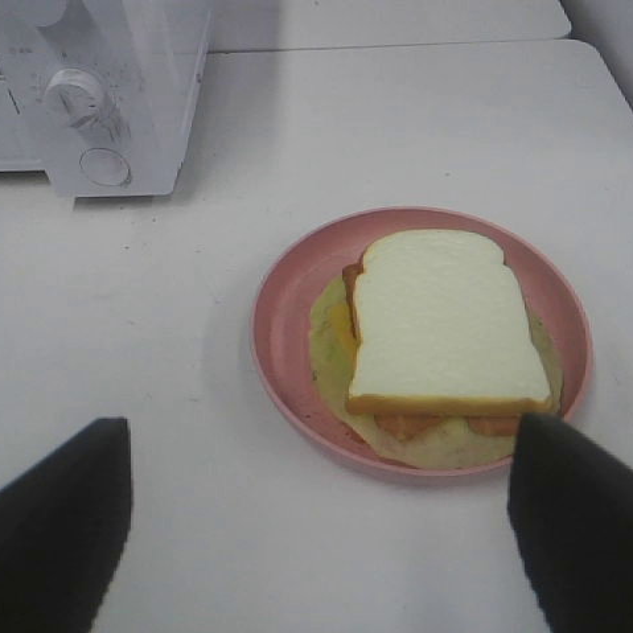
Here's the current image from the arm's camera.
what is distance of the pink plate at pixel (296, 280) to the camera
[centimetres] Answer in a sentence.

The depth of the pink plate at pixel (296, 280) is 46.5 cm.

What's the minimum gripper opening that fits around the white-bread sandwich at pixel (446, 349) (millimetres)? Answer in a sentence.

The width of the white-bread sandwich at pixel (446, 349) is 101 mm.

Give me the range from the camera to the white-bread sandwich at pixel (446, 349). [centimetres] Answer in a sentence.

The camera sees the white-bread sandwich at pixel (446, 349) at a depth of 37.6 cm.

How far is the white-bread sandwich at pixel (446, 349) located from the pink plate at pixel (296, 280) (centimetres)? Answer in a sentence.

From the white-bread sandwich at pixel (446, 349) to the pink plate at pixel (296, 280) it is 13.2 cm.

